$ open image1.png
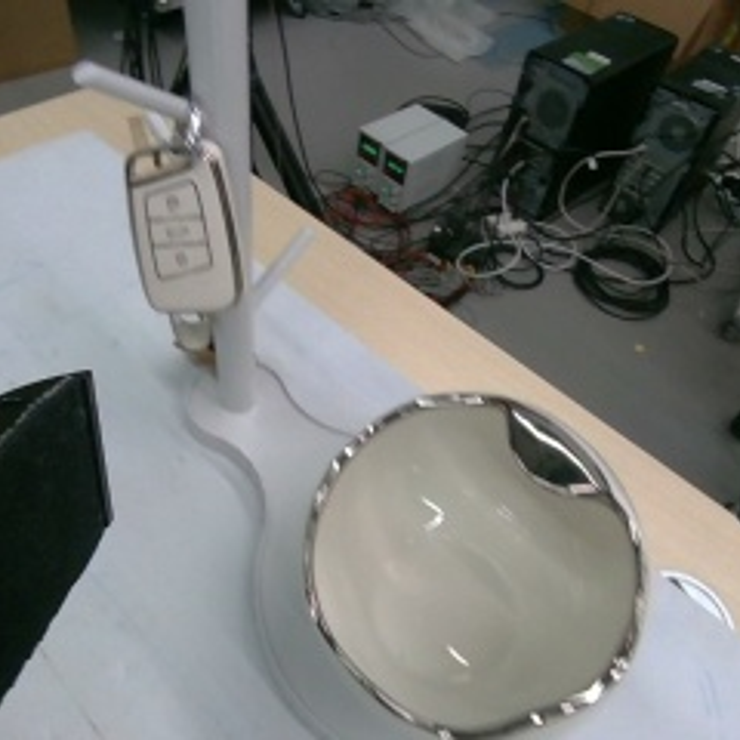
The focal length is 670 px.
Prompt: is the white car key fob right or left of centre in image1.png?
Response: Left.

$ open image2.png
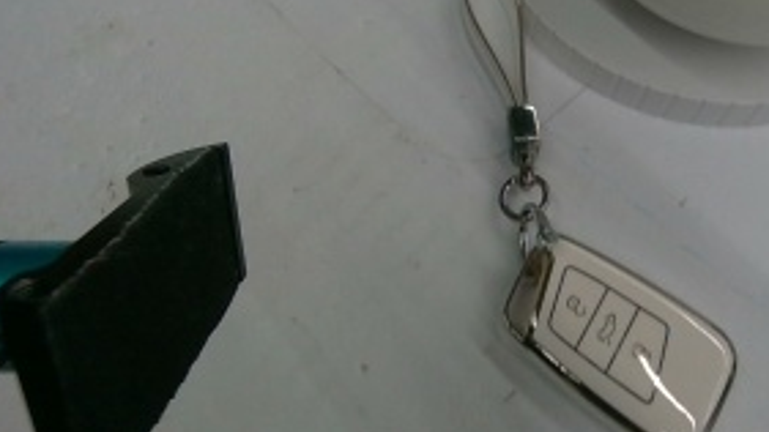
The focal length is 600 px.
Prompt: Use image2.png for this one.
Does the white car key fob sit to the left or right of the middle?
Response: Right.

